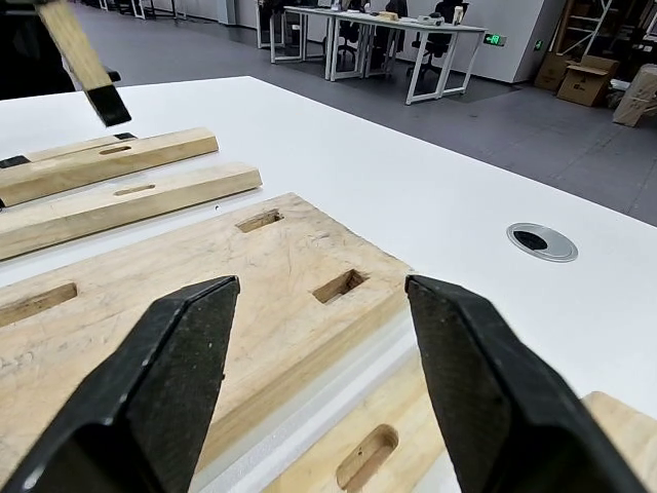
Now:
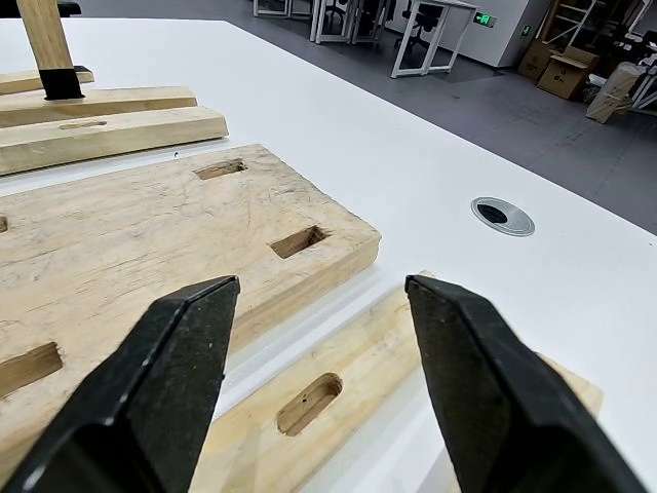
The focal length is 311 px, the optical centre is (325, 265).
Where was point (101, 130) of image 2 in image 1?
[150, 194]
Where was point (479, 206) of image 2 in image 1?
[516, 233]
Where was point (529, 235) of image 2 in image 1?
[572, 260]
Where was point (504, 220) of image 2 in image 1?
[544, 246]
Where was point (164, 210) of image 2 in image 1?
[213, 265]
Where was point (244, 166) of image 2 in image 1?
[281, 216]
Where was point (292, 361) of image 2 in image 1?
[342, 409]
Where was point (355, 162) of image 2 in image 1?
[383, 198]
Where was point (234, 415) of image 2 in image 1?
[295, 471]
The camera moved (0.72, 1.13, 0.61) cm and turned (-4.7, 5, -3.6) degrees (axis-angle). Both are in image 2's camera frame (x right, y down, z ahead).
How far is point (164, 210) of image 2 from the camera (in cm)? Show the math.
Same point in image 1: (213, 265)
Lens distortion: small
Corrected for the turn = (213, 265) rotated by (4.7, -5, 3.6) degrees = (182, 231)
Parallax in y = 231 - 210 = 21 px
Pixels from centre = 231 - 265 = -34 px
Depth = (focal length × move down - pixels from centre × move ahead) / parallax = (311 × 1.13 - (-34) × 0.61) / 21 = (351.43 - (-20.74)) / 21 = 372.17 / 21 = 17.7 cm
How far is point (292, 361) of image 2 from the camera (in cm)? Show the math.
Same point in image 1: (342, 409)
Lens distortion: small
Corrected for the turn = (342, 409) rotated by (4.7, -5, 3.6) degrees = (307, 379)
Parallax in y = 379 - 361 = 18 px
Pixels from centre = 379 - 265 = 114 px
Depth = (focal length × move down - pixels from centre × move ahead) / parallax = (311 × 1.13 - 114 × 0.61) / 18 = (351.43 - 69.54) / 18 = 281.89 / 18 = 15.7 cm
